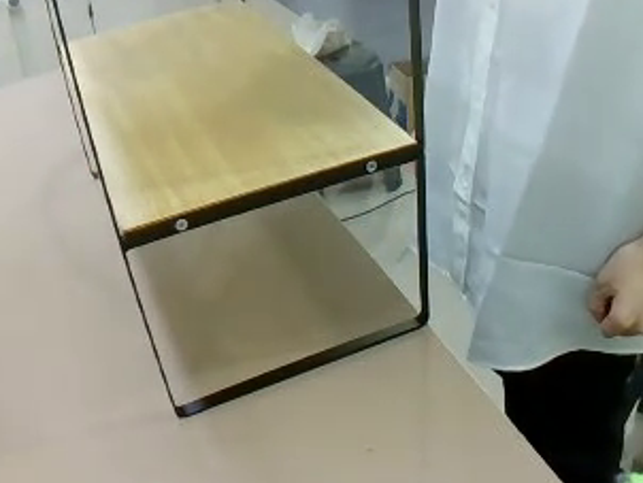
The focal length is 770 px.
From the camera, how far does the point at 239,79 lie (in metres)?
0.62

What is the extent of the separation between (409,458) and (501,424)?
6.9 centimetres

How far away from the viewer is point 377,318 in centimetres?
61.0

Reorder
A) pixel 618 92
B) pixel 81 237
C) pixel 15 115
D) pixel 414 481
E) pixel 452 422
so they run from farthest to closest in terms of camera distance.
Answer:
pixel 15 115
pixel 81 237
pixel 618 92
pixel 452 422
pixel 414 481

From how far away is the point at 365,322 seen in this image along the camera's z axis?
0.61 m

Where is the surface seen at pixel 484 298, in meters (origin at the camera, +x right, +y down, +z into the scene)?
(0.155, 0.054, 0.718)

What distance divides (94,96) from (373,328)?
30.4 cm

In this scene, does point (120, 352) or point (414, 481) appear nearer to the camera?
point (414, 481)

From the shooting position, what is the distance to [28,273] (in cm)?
71.2

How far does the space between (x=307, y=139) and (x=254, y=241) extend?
211 millimetres

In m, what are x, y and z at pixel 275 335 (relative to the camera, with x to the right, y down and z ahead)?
(-0.037, 0.074, 0.607)

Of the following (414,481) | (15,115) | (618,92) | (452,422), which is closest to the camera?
(414,481)

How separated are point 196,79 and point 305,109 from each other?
4.79 inches

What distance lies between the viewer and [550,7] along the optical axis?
0.57m

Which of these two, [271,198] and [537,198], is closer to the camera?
[271,198]

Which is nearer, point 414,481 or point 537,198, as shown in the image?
point 414,481

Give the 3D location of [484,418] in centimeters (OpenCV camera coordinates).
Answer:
(11.2, 12.2, 51.3)

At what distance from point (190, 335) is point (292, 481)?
17.6 centimetres

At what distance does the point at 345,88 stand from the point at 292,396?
23.5cm

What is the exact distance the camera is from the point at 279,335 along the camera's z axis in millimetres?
607

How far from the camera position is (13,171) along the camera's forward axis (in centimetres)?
89.2

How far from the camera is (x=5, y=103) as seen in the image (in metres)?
1.07

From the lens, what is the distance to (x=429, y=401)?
0.53 m
